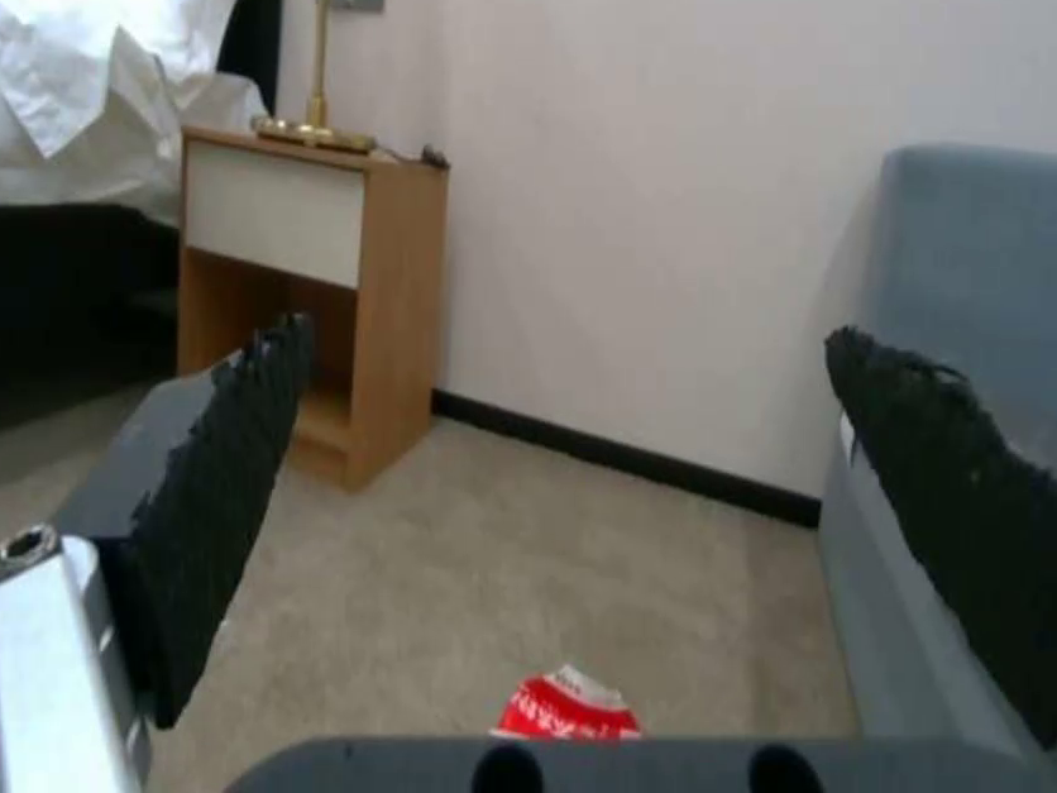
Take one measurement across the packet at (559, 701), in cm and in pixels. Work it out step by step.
Real span ≈ 13.9 cm
Endpoints: (508, 701), (625, 703)
Span in the image = sqrt((625 - 508)^2 + (703 - 701)^2) = 117 px
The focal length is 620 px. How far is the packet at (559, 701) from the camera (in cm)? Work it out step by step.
Distance = focal length * real span / span in the image = 620 * 13.9 / 117 = 73.7 cm
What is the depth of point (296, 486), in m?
1.087
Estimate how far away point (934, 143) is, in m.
1.039
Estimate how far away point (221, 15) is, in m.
1.320
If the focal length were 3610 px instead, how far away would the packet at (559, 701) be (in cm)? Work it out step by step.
Distance = focal length * real span / span in the image = 3610 * 13.9 / 117 = 428.9 cm
